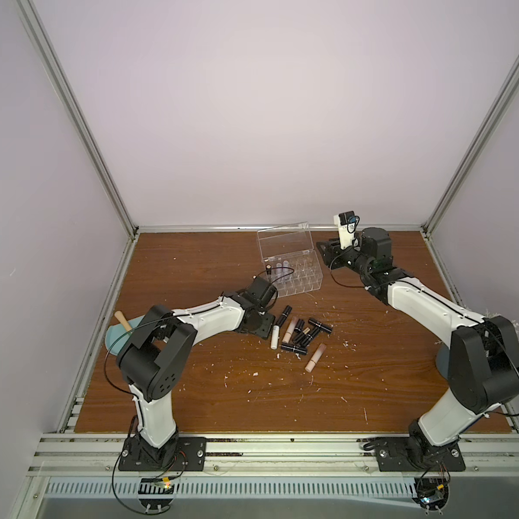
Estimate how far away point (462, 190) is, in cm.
107.8
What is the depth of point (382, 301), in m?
0.676
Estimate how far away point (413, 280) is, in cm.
63.7
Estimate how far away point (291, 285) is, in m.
1.057
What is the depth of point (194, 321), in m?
0.546
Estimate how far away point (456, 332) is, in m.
0.477
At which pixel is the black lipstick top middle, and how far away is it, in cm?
(287, 310), 98.7 cm
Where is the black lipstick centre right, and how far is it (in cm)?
(304, 343), 91.7 cm
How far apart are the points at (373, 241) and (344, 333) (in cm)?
38.0
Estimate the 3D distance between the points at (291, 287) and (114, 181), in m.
0.726
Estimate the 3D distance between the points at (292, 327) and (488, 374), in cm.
54.5
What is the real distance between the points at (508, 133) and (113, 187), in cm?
124.1
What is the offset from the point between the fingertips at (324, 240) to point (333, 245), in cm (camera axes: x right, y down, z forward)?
0.2, 1.7, -10.4
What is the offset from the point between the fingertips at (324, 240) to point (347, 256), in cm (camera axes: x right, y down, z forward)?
3.5, 4.6, -11.6
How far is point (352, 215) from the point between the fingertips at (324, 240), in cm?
13.9
